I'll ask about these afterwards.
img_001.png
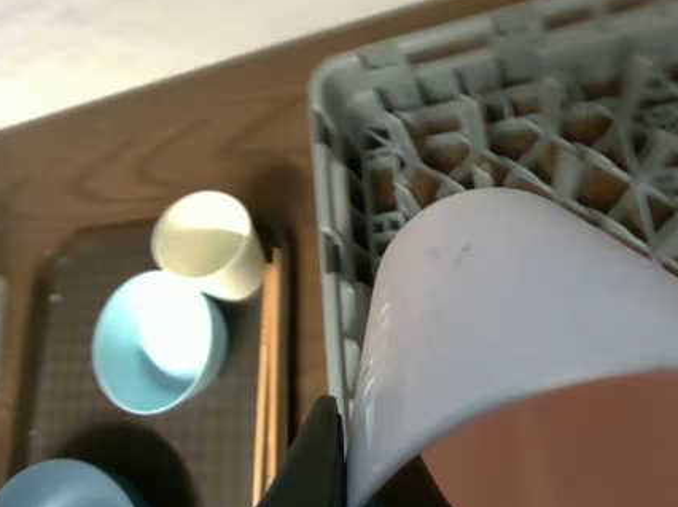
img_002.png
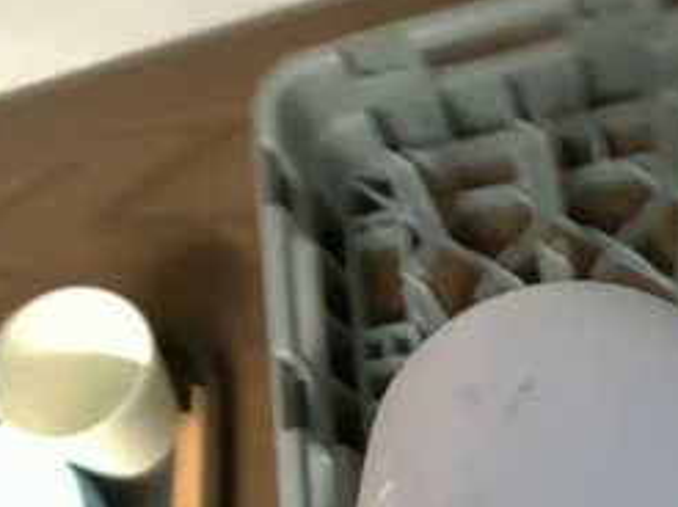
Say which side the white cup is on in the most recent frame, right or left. left
